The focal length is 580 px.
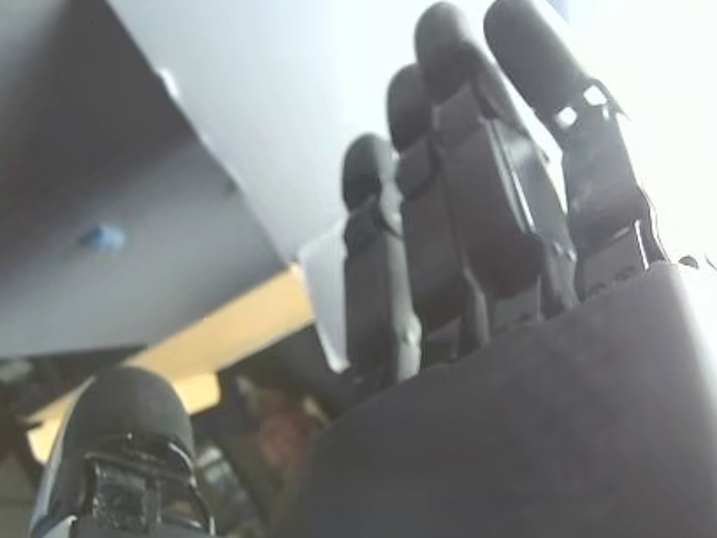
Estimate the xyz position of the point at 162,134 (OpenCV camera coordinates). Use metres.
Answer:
(-0.132, -0.091, 0.405)

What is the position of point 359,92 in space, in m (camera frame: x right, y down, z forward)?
(0.000, -0.069, 0.227)

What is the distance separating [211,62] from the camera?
243 millimetres

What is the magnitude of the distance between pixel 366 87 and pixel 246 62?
0.168 feet

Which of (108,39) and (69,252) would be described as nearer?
(108,39)

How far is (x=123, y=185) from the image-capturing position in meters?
0.43

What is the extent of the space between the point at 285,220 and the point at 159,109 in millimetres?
197

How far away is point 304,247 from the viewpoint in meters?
0.23

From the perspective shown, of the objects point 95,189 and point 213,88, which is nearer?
point 213,88

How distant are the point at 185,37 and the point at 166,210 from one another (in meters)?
0.28

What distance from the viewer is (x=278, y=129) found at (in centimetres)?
23.3

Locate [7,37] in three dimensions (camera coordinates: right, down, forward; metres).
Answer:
(-0.158, -0.105, 0.274)

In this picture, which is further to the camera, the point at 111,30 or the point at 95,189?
the point at 95,189

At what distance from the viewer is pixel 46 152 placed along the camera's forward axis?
1.169ft

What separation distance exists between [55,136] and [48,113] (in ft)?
0.07

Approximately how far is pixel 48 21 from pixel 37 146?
9.2 centimetres

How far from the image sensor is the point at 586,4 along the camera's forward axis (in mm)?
415

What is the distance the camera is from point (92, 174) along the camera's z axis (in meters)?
0.40

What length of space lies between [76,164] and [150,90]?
2.81 inches

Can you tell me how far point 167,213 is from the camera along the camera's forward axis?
0.51 metres

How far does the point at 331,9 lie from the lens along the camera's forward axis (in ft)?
0.76
